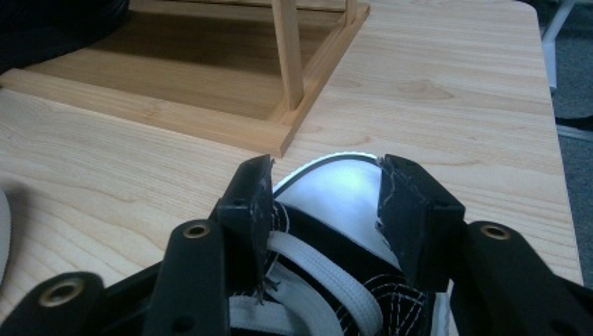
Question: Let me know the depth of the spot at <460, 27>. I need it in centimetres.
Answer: about 28.8 centimetres

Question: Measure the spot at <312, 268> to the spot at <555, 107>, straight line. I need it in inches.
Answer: about 53.0 inches

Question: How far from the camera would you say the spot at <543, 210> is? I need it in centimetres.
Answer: about 15.5 centimetres

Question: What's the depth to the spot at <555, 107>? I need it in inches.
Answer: about 41.4 inches

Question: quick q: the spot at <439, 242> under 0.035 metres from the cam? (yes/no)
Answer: no

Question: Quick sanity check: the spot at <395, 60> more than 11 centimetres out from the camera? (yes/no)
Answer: yes

